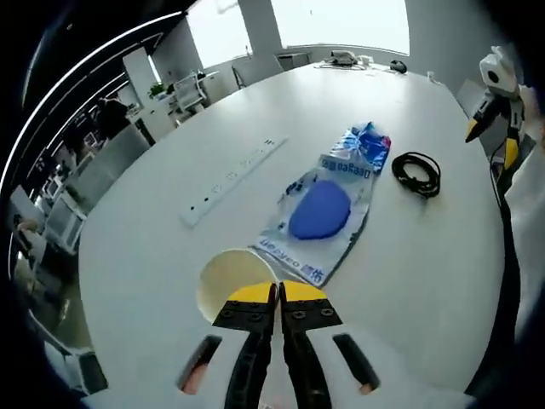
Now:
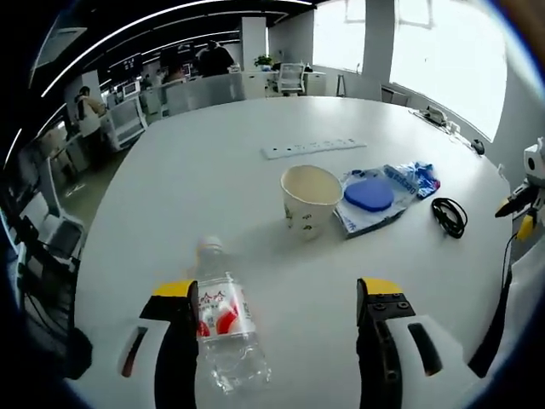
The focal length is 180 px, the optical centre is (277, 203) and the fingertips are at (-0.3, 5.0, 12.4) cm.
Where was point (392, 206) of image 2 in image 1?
[352, 212]
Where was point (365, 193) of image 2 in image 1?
[315, 215]
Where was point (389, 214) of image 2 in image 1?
[354, 228]
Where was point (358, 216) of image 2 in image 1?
[318, 253]
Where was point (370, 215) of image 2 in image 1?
[332, 242]
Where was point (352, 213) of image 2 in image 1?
[310, 254]
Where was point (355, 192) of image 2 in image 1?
[303, 220]
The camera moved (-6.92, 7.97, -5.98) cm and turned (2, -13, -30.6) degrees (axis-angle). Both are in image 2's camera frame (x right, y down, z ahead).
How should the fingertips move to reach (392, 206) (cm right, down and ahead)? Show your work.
Match in image 1: (352, 212)
Lens distortion: large, but it has little effect on this depth
Without the rotation = (352, 212) rotated by (-2, 13, 30.6) degrees = (385, 273)
Disparity in y = 273 - 206 = 67 px
Pixels from centre = 273 - 203 = 70 px
Depth = (focal length * move down - pixels from centre * move ahead) / disparity = (180 * 7.97 - 70 * (-5.98)) / 67 = (1434.6 - (-418.6)) / 67 = 1853.2 / 67 = 27.7 cm
Right of the camera ≈ 20.6 cm
Down from the camera ≈ 0.6 cm
From the fingertips = (right, down, depth) - fingertips = (20.6, 0.6, 27.7) - (-0.3, 5.0, 12.4) = (20.9, -4.4, 15.3) cm
Would closing now pinch that exact spot? no
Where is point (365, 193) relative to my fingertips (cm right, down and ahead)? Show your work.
Match in image 1: (315, 215)
Lens distortion: small
Without the rotation = (315, 215) rotated by (-2, 13, 30.6) degrees = (344, 252)
Disparity in y = 252 - 193 = 59 px
Pixels from centre = 252 - 203 = 49 px
Depth = (focal length * move down - pixels from centre * move ahead) / disparity = (180 * 7.97 - 49 * (-5.98)) / 59 = (1434.6 - (-293.02)) / 59 = 1727.62 / 59 = 29.3 cm
Right of the camera ≈ 15.7 cm
Down from the camera ≈ -1.6 cm
From the fingertips = (right, down, depth) - fingertips = (15.7, -1.6, 29.3) - (-0.3, 5.0, 12.4) = (16.0, -6.6, 16.9) cm
Would closing now pinch that exact spot? no
